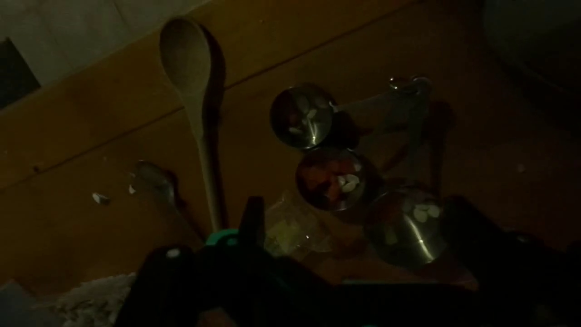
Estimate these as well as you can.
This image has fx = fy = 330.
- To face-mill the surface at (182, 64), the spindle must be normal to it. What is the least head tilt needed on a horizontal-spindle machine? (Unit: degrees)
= 78
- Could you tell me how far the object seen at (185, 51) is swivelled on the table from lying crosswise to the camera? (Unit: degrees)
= 80
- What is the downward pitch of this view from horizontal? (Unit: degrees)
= 66
